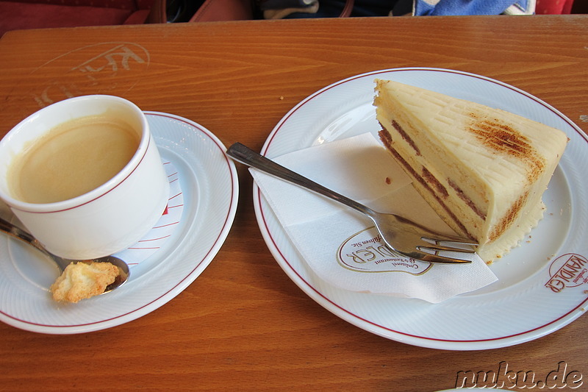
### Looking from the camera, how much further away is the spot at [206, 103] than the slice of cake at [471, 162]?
roughly 89 mm

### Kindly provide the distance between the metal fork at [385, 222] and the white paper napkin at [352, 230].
roughly 18 mm

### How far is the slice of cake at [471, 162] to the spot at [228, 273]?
roughly 133 mm

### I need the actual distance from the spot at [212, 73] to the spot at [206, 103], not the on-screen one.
roughly 33 mm

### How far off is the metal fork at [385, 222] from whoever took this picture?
roughly 290 mm

